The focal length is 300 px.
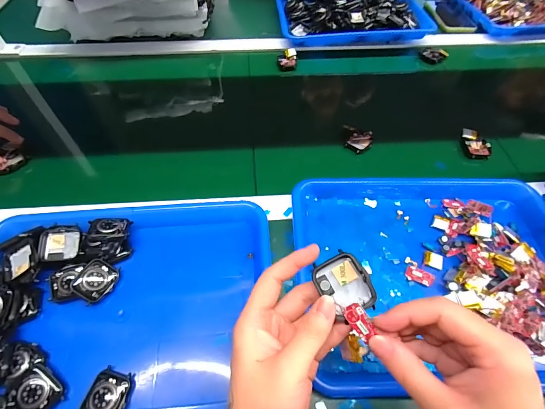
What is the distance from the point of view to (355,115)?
122.1 centimetres

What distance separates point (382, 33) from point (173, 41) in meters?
0.45

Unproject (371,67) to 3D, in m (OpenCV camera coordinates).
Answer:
(0.220, -0.305, 0.664)

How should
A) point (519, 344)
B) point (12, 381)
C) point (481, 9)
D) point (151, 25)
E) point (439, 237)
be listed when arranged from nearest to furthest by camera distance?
point (519, 344)
point (12, 381)
point (439, 237)
point (151, 25)
point (481, 9)

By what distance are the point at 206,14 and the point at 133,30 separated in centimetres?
16.1

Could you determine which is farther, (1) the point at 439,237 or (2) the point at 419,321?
(1) the point at 439,237

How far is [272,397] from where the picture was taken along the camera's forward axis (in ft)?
0.63

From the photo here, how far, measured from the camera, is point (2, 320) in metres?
0.30

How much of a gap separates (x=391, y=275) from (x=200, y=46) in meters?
0.60

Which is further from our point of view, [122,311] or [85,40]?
[85,40]

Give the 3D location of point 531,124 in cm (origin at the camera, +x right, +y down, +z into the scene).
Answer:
(99.1, -30.5, 114.5)

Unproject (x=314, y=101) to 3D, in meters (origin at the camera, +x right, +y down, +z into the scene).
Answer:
(0.165, -0.405, 1.175)

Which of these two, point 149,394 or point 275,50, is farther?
point 275,50

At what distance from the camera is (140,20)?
2.038ft

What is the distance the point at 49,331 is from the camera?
31.4 cm

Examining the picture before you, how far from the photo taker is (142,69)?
27.40 inches

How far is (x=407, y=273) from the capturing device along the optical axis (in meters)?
0.36

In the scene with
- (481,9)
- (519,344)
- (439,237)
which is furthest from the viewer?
(481,9)

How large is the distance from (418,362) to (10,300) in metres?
0.38

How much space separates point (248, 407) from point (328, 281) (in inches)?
3.95

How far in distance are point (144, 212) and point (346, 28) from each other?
1.797 feet

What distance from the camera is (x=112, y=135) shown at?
60.44 inches

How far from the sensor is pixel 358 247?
0.37 metres
